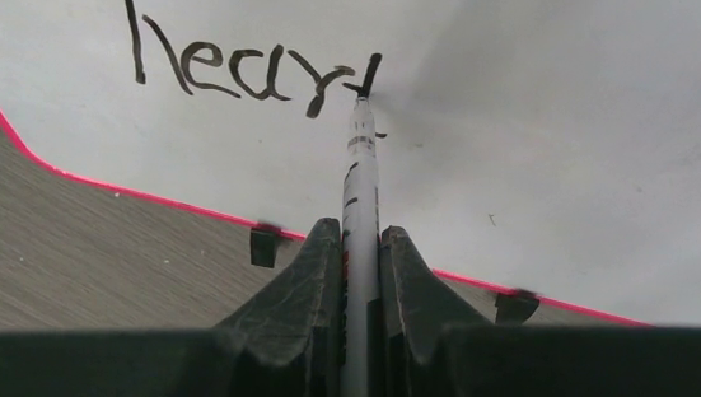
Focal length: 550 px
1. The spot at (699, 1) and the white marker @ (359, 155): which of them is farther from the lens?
The white marker @ (359, 155)
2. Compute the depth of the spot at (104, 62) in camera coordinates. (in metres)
0.207 metres
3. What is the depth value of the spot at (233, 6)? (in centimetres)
16.6 centimetres
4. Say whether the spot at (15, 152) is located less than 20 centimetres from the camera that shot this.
No
